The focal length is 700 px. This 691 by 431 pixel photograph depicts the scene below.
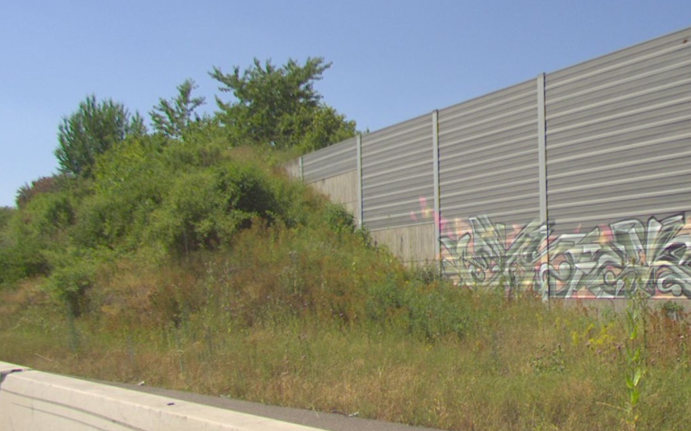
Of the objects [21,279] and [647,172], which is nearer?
[647,172]

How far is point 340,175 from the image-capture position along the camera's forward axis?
23.7 meters

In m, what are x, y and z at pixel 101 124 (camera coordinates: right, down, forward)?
(-16.23, -5.91, 51.63)

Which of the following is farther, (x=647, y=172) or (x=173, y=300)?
(x=173, y=300)

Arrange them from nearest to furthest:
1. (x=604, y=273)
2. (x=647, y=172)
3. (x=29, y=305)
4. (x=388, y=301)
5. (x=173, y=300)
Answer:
1. (x=647, y=172)
2. (x=604, y=273)
3. (x=388, y=301)
4. (x=173, y=300)
5. (x=29, y=305)

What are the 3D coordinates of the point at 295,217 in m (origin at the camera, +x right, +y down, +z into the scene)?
(-1.46, 0.09, 22.02)

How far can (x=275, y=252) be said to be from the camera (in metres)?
17.4

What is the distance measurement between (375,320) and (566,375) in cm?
731

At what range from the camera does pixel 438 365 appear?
967 cm

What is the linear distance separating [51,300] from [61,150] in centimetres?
3244

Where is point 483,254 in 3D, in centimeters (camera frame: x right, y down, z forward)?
(345, 94, 1726)

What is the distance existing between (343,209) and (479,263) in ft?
19.0

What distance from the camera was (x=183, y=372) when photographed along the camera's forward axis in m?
10.8

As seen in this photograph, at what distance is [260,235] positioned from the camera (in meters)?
19.1

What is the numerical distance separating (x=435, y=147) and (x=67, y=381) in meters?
10.9

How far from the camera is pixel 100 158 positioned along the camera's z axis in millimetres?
51501

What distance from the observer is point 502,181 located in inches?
659

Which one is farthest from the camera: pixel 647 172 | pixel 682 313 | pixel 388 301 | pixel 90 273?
pixel 90 273

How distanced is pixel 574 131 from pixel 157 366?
31.0 ft

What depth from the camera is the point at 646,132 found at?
13208 mm

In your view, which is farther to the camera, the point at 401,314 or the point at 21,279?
the point at 21,279

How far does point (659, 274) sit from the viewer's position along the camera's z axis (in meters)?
12.7

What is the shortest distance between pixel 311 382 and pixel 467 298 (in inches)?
293
